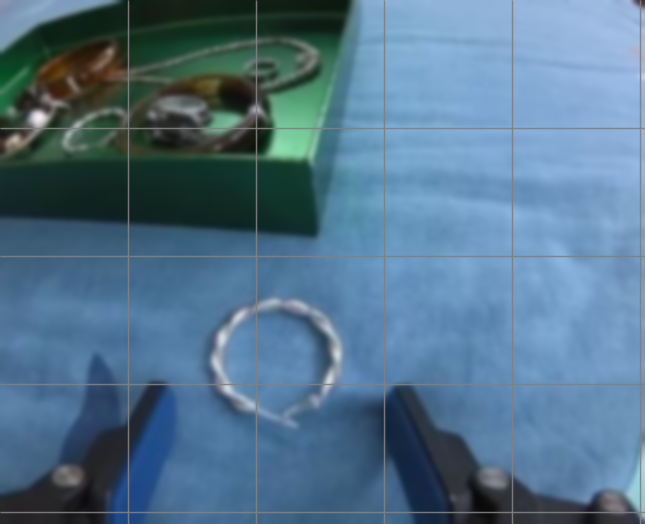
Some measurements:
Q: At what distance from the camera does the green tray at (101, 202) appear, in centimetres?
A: 16 centimeters.
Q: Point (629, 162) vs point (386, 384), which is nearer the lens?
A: Point (386, 384).
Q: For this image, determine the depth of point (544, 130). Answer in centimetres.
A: 19 centimeters.
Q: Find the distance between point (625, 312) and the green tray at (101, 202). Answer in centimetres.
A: 20 centimeters.
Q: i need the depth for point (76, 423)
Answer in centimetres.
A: 11 centimeters.
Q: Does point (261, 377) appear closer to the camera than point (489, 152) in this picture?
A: Yes.
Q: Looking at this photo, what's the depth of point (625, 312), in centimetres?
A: 13 centimeters.
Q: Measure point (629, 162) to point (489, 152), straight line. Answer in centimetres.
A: 8 centimeters.
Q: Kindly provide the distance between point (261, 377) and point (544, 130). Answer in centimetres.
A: 18 centimeters.
